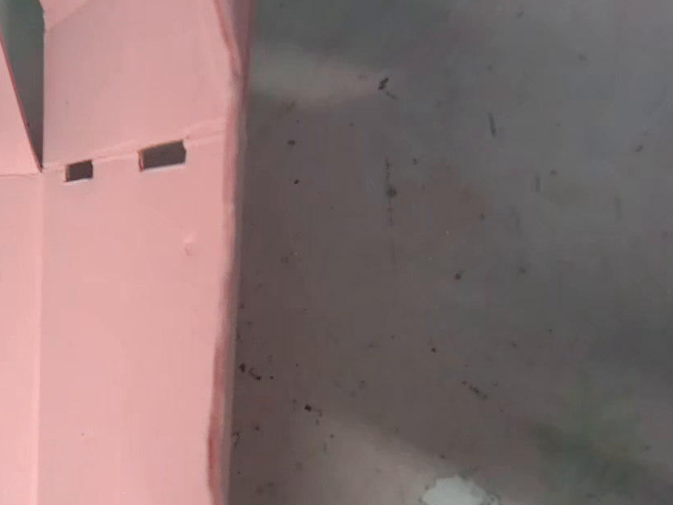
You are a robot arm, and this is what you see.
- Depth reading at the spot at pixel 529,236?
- About 0.146m.
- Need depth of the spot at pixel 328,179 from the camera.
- The camera is 0.160m from the spot at pixel 328,179.
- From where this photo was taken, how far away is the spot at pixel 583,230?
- 0.144m or so.
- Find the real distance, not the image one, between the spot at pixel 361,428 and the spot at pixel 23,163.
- Somewhere around 0.128m.
